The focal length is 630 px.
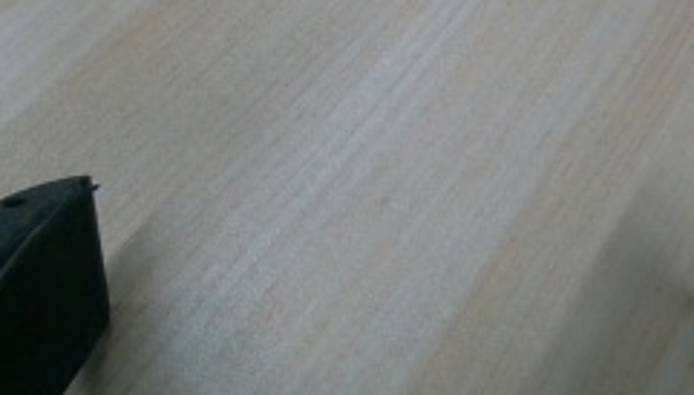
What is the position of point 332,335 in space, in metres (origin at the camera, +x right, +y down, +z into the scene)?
(-0.002, 0.022, 0.104)

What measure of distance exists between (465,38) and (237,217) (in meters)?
0.059

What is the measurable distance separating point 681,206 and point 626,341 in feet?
0.092

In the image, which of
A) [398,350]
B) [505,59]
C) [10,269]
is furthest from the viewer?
[505,59]

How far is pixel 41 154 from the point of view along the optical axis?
0.385ft

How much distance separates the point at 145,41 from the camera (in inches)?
5.00

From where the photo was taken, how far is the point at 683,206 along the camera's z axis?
4.42 inches

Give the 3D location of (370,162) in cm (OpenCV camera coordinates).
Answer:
(0.4, -0.7, 11.6)

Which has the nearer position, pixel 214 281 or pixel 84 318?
pixel 84 318

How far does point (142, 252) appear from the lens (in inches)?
4.33

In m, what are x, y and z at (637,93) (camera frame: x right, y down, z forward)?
(0.058, -0.021, 0.122)

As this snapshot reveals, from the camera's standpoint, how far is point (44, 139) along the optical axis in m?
0.119

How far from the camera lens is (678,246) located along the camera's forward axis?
110mm

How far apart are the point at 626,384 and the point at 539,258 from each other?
0.024 metres

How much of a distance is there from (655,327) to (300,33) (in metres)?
0.086

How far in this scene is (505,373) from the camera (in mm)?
102

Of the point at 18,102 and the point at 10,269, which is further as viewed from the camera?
the point at 18,102

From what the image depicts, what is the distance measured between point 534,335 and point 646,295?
0.83 inches

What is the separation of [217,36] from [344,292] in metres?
0.060

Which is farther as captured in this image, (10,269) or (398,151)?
(398,151)

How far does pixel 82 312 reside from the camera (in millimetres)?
83

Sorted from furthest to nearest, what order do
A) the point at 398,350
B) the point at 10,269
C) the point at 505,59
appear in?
the point at 505,59
the point at 398,350
the point at 10,269

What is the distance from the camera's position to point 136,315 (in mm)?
106
